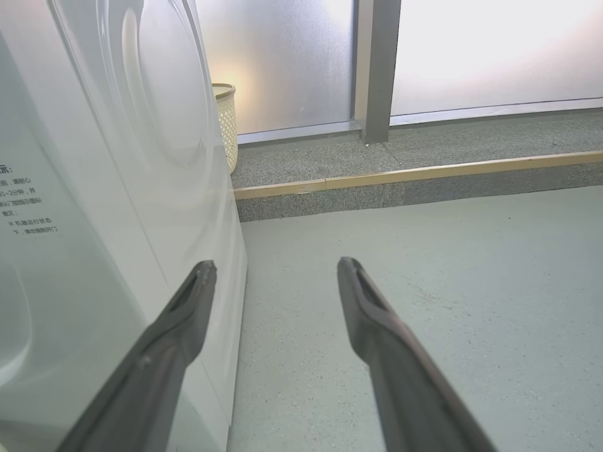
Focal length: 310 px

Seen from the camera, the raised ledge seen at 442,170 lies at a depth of 94.4 cm.
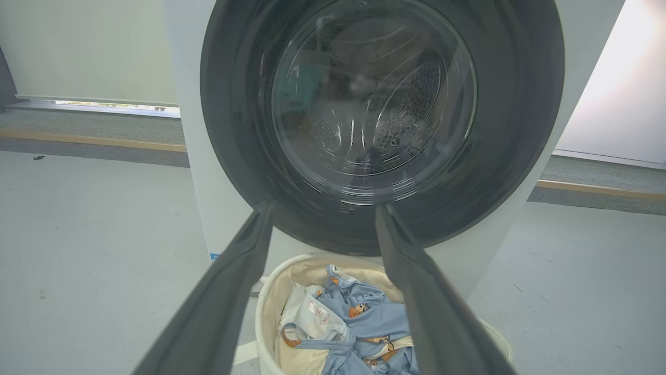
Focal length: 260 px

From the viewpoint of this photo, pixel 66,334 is 51.9 cm away.
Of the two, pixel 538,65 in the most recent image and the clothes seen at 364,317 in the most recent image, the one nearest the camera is pixel 538,65 in the most recent image.
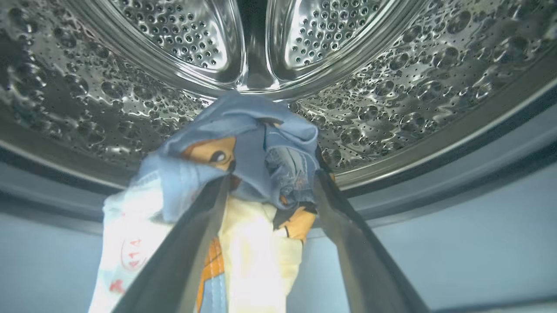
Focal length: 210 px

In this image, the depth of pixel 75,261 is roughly 12.0 cm.
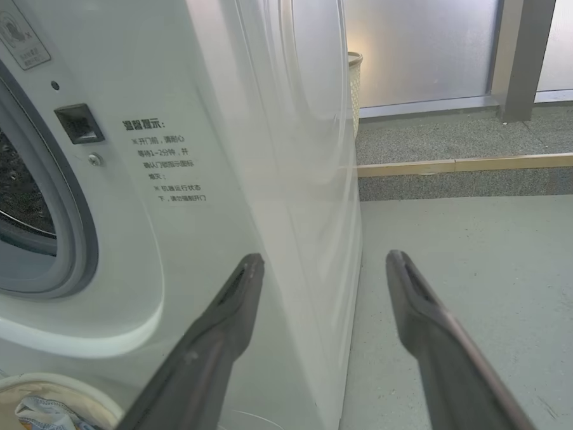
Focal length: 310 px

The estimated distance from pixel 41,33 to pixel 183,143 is 9.0 cm.
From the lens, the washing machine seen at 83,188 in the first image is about 17.6 cm away.
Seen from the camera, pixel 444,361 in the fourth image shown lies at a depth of 6.4 cm.
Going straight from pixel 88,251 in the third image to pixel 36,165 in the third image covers 6.5 cm.
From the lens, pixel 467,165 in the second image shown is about 39.4 cm away.
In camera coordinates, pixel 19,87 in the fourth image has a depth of 19.1 cm.
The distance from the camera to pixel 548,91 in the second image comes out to 31.6 cm.
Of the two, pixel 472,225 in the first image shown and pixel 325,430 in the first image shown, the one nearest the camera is pixel 325,430 in the first image shown.
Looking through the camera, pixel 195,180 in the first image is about 40.6 cm away.
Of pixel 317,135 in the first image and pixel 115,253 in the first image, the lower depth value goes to pixel 115,253 in the first image.
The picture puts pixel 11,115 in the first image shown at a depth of 14.2 cm.
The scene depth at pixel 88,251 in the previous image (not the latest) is 12.7 cm.
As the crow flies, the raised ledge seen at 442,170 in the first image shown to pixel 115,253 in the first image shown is 93.4 cm.
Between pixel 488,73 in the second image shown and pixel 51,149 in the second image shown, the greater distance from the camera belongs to pixel 51,149 in the second image shown.
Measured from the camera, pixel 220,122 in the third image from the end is 38.3 cm away.
